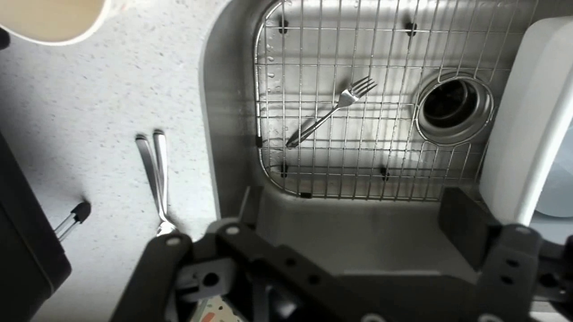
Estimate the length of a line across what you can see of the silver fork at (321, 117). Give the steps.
Physical size ≈ 18.5 cm
Endpoints: (286, 146), (371, 79)
Size in the image = √((371 - 286)² + (146 - 79)²) = 108 px
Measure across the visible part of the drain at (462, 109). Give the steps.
Physical size ≈ 12.3 cm
Endpoints: (416, 109), (493, 109)
Size in the image = 493 - 416 = 77 px
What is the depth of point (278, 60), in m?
0.512
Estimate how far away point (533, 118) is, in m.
0.410
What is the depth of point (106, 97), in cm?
31.7
